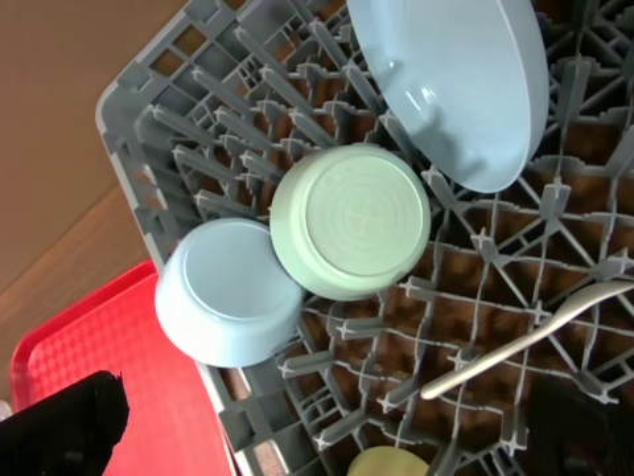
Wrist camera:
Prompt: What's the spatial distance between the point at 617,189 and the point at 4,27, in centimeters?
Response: about 48.0 cm

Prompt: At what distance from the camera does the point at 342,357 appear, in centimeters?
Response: about 36.5 cm

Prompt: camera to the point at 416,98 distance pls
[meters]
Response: about 0.331 m

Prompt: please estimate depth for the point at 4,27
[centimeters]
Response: about 33.6 cm

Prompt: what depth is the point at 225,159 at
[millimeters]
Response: about 453 mm

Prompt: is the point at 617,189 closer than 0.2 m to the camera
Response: no

